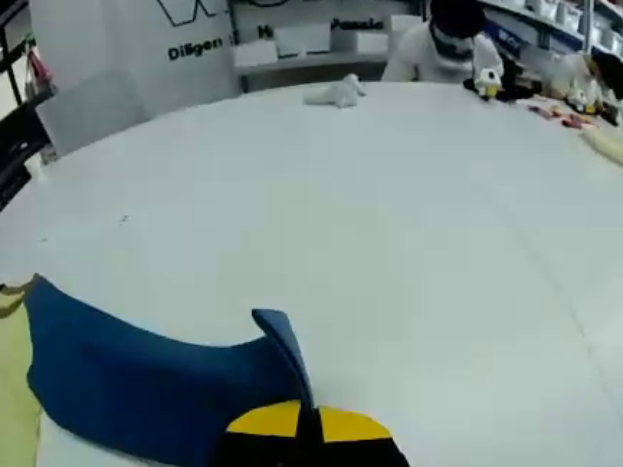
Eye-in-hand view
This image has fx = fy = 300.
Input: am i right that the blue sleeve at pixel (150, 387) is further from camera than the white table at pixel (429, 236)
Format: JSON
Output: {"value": false}
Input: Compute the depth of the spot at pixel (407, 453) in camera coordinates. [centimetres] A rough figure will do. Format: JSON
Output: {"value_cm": 14}
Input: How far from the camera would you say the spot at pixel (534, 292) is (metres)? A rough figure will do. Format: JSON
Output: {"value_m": 0.23}
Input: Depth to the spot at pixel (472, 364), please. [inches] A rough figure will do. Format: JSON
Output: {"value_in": 7}
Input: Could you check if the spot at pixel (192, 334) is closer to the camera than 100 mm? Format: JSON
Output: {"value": false}
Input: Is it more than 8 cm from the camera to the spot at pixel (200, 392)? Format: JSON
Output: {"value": true}
